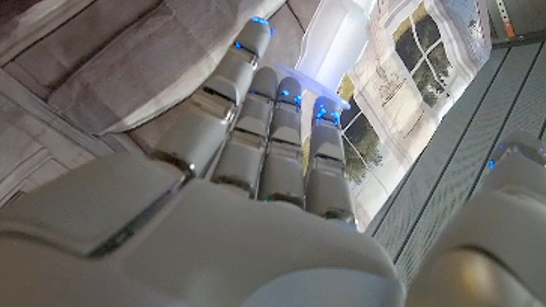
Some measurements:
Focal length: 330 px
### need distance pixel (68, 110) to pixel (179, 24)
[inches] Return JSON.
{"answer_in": 7.1}

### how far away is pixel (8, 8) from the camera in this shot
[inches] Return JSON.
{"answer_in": 17.3}

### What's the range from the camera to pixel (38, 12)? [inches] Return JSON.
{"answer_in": 17.6}

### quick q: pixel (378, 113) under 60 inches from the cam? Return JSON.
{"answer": true}

